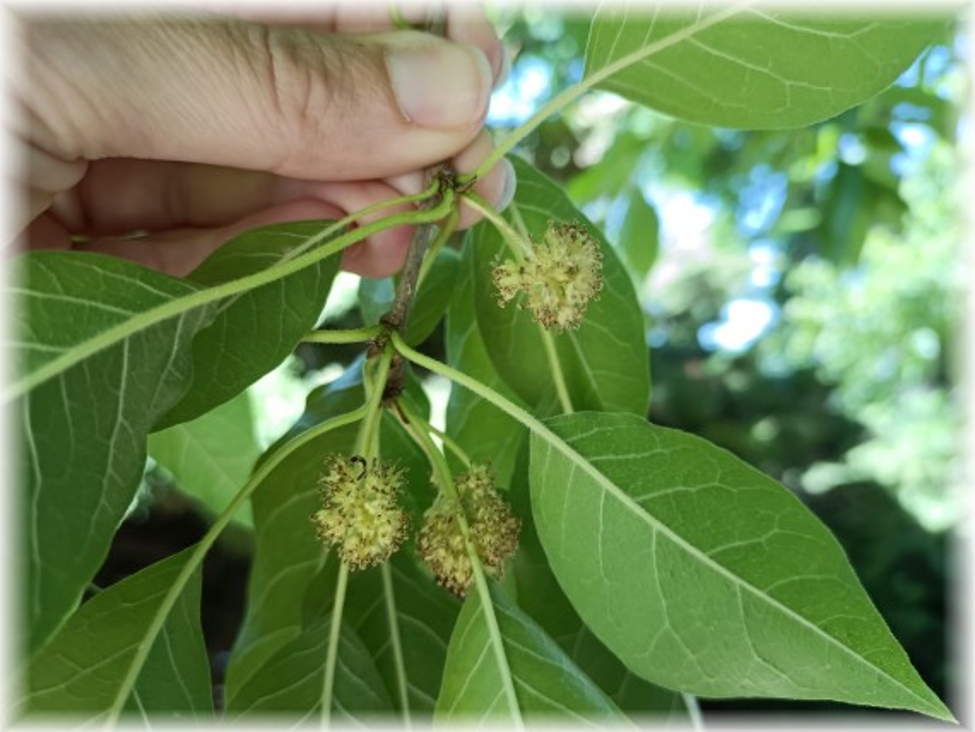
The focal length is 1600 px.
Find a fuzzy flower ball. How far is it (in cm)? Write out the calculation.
Location: (481, 527)
Edge pixels: (445, 585), (490, 476)
Apparent size = sqrt((490 - 445)^2 + (585 - 476)^2) = 118 px
Actual size: about 1.7 cm
Depth = focal length * actual size / apparent size = 1600 * 1.7 / 118 = 23.1 cm
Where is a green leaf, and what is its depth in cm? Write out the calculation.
Location: (709, 568)
Edge pixels: (534, 452), (948, 719)
Apparent size = sqrt((948 - 534)^2 + (719 - 452)^2) = 493 px
Actual size: about 6.4 cm
Depth = focal length * actual size / apparent size = 1600 * 6.4 / 493 = 20.8 cm
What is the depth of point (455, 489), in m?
0.228
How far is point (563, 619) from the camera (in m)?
0.245
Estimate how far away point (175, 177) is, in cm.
29.3
